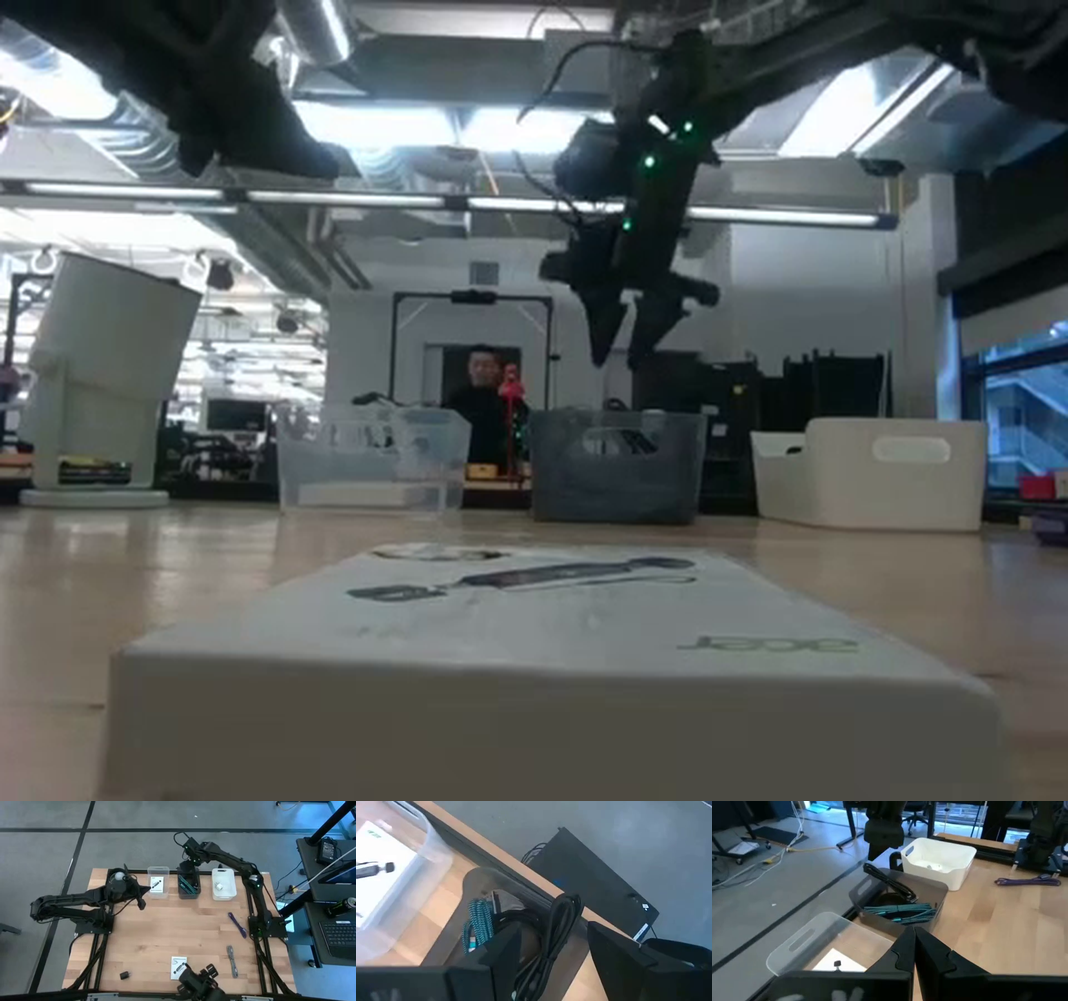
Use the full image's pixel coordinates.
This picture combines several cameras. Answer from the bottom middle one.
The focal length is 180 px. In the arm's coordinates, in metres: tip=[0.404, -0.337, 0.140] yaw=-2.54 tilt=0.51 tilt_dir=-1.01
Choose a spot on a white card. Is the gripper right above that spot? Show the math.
White card: at (378, 867)
Where the gripper would land: (538, 928)
Offset right in the image ~ -0.202 m
Offset up in the image ~ 0.075 m
Image right, in the arm's axes = (cos(yaw), sin(yaw)) = (cos(-2.54), sin(-2.54)) = (-0.824, -0.566)
Image up, in the arm's axes = (-sin(yaw), cos(yaw)) = (0.566, -0.824)
Move = offset right * image right + offset up * image up = -0.202 * (-0.824, -0.566) + 0.075 * (0.566, -0.824) = (0.209, 0.053) m
Target = tip + move = (0.404, -0.337) + (0.209, 0.053) = (0.613, -0.284) m
Length of the move = sqrt(0.209**2 + 0.053**2) = 0.216 m
Lined up (within 0.02 m)? 0.216 >= 0.02, so no
